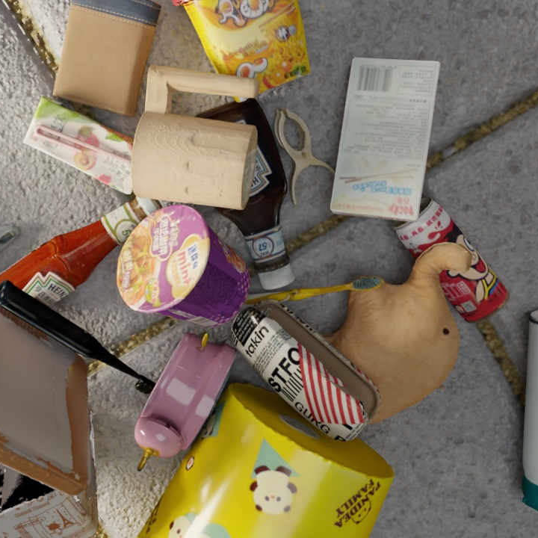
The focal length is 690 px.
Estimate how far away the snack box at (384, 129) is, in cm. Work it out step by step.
Endpoints: (396, 59), (373, 217)
Real size ≈ 15.8 cm
Size in pixels = √((396 − 373)² + (217 − 59)²) = 160 px
Depth = focal length × real size ÷ size in pixels = 690 × 15.8 ÷ 160 = 68.1 cm
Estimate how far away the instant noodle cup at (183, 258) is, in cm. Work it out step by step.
Endpoints: (116, 272), (248, 272)
Real size ≈ 13.2 cm
Size in pixels = 248 − 116 = 132 px
Depth = focal length × real size ÷ size in pixels = 690 × 13.2 ÷ 132 = 69.0 cm
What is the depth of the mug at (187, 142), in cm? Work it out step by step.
Endpoints: (192, 70), (192, 204)
Real size ≈ 12.5 cm
Size in pixels = 204 − 70 = 134 px
Depth = focal length × real size ÷ size in pixels = 690 × 12.5 ÷ 134 = 64.4 cm
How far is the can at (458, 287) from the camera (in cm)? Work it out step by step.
Endpoints: (420, 203), (503, 305)
Real size ≈ 13.6 cm
Size in pixels = √((503 − 420)² + (305 − 203)²) = 132 px
Depth = focal length × real size ÷ size in pixels = 690 × 13.6 ÷ 132 = 71.1 cm
